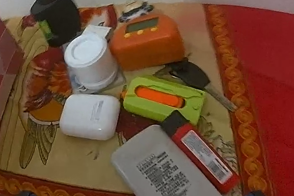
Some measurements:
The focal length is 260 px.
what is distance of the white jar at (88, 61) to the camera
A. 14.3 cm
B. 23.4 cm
B

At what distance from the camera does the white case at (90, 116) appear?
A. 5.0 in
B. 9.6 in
B

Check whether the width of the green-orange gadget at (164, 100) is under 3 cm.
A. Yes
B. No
B

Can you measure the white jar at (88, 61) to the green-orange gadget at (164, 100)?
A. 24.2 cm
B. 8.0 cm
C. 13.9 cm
B

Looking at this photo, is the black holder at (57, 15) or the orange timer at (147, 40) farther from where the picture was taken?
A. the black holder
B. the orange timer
A

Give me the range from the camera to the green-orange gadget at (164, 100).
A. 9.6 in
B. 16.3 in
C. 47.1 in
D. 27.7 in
A

